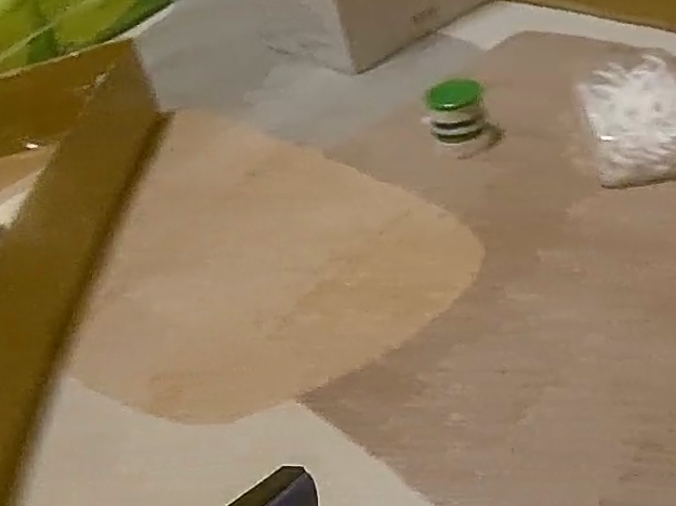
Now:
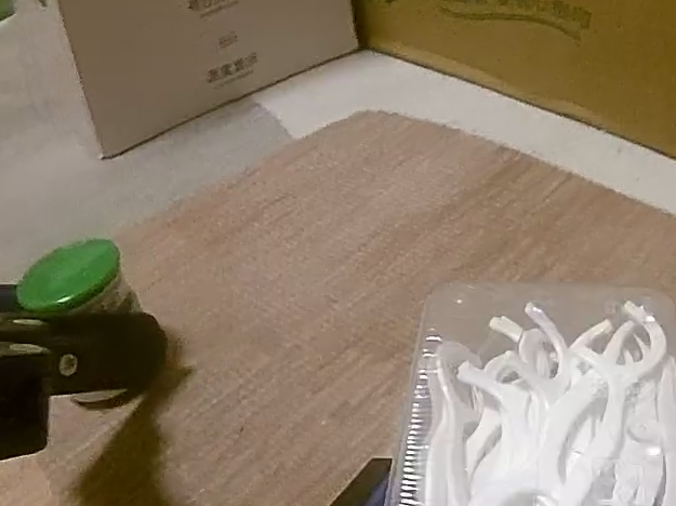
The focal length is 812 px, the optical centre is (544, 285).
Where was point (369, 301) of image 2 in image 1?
[573, 114]
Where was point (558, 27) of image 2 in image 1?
out of view
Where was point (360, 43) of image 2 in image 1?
out of view
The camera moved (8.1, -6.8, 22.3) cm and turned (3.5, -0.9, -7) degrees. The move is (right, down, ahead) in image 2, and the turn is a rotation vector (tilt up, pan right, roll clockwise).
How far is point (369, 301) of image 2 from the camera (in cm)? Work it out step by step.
Same point in image 1: (573, 114)
Lens distortion: small
Corrected for the turn = (573, 114) rotated by (-3.5, 0.9, 7) degrees = (603, 170)
Shift in x = 603 - 369 = 234 px
Pixels from centre = 603 - 544 = 59 px
Depth = (focal length * move right - pixels from centre * move ahead) / shift = (812 * 8.1 - 59 * 22.3) / 234 = (6577.2 - 1315.7) / 234 = 5261.5 / 234 = 22.5 cm
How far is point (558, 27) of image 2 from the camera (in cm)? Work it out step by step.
Same point in image 1: out of view, so can't triangulate
Depth ~ 27.6 cm
